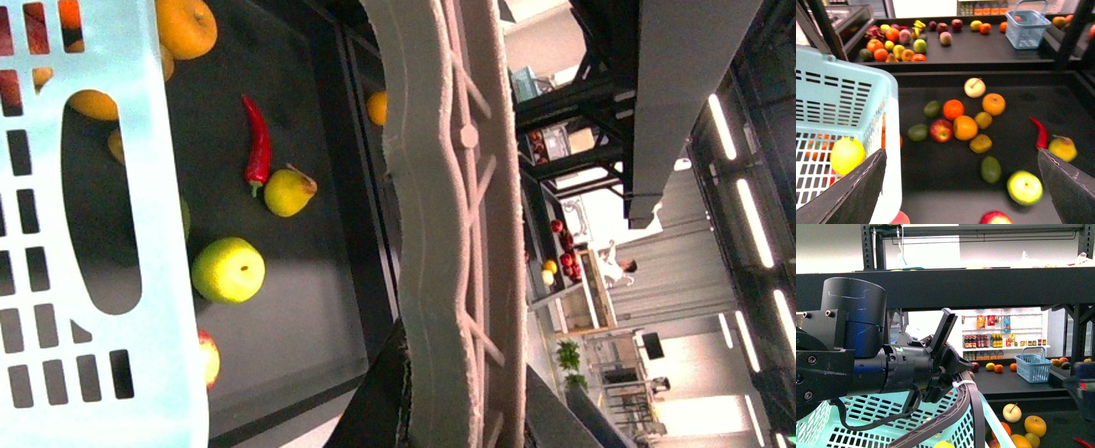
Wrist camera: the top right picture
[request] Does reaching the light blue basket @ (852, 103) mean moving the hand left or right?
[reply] Left, I think.
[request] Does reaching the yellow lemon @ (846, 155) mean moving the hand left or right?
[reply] Left, I think.
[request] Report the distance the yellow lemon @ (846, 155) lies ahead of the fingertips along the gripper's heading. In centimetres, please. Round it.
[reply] Around 21 cm forward.
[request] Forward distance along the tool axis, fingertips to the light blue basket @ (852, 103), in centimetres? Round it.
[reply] Approximately 29 cm.
